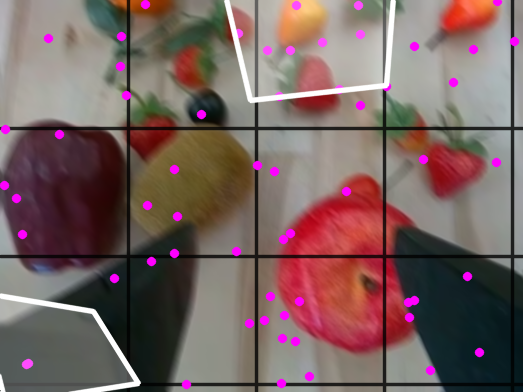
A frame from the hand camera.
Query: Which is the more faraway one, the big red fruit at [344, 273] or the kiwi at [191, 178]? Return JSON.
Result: {"answer": "kiwi"}
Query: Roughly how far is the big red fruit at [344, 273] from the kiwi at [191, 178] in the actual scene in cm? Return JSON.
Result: {"answer_cm": 8.9}
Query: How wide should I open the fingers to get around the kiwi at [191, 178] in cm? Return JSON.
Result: {"answer_cm": 6.9}
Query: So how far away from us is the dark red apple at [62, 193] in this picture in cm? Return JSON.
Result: {"answer_cm": 20.7}
